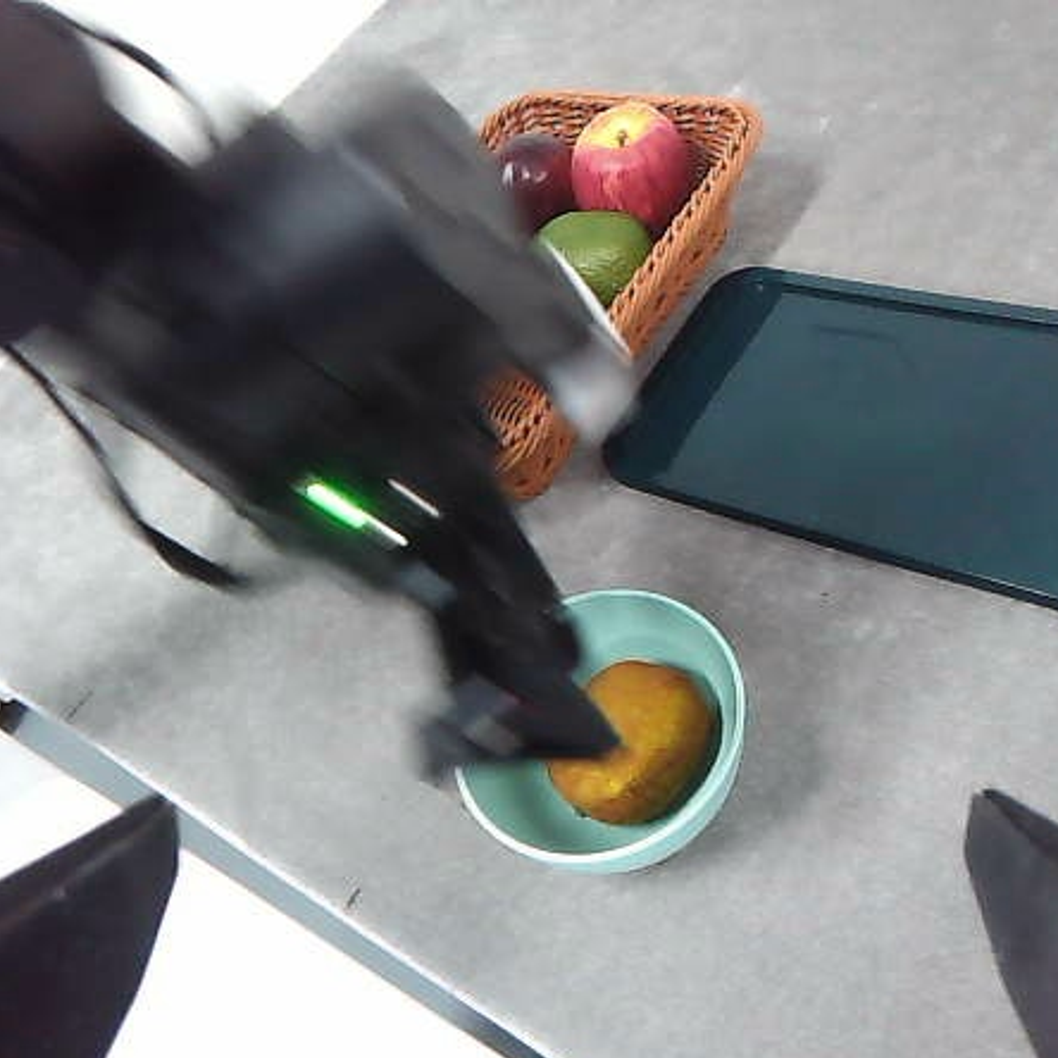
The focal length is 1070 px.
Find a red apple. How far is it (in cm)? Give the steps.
Position in the image: (630, 153)
Edge pixels: (578, 143), (688, 182)
Size in the image = sqrt((688 - 578)**2 + (182 - 143)**2) = 117 px
Real size ~ 6.7 cm
Distance from the camera = focal length * real size / size in the image = 1070 * 6.7 / 117 = 61.3 cm
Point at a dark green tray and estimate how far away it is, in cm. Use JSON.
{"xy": [1011, 451], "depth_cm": 49.6}
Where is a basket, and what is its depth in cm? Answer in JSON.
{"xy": [725, 129], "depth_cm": 61.8}
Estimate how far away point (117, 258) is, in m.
0.252
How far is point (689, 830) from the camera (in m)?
0.401
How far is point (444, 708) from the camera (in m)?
0.354
